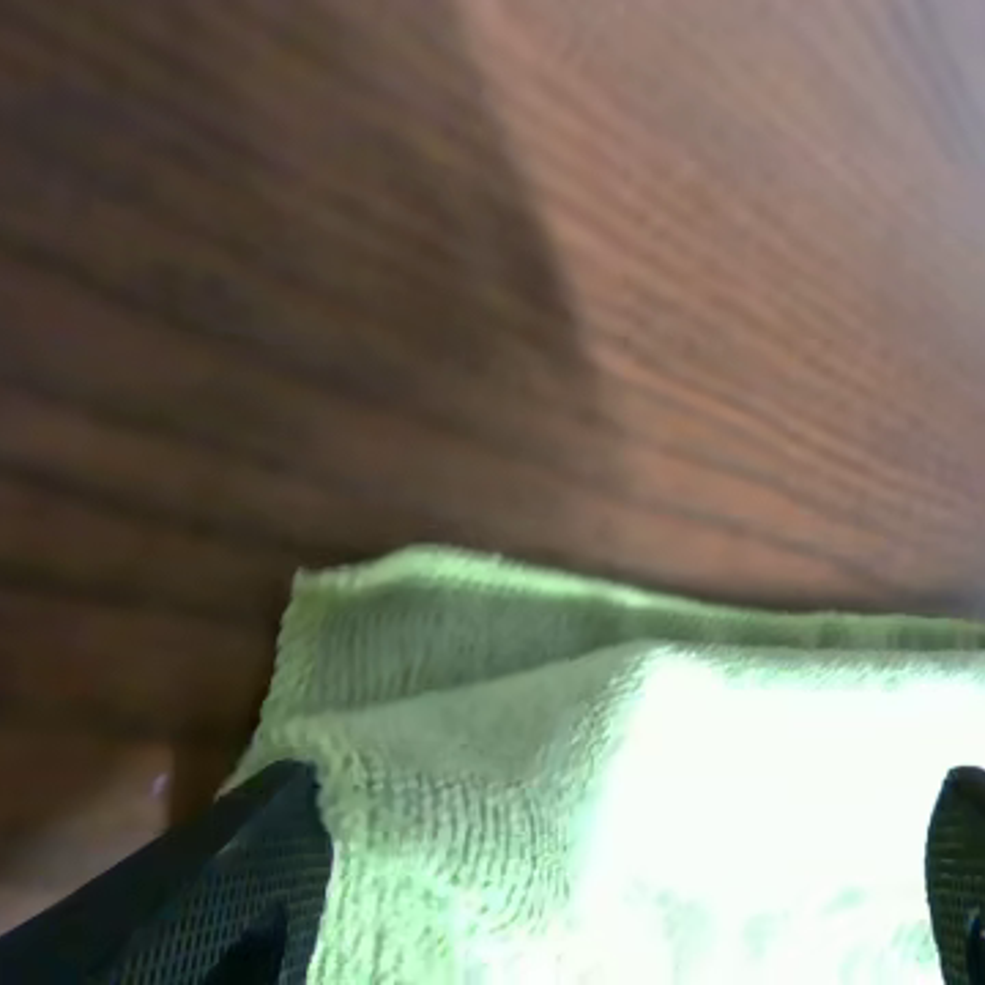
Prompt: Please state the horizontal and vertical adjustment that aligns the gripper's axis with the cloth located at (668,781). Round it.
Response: Move 1 cm to the right and 4 cm down.

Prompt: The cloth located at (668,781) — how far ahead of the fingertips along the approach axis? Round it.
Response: The cloth located at (668,781): 4 cm.

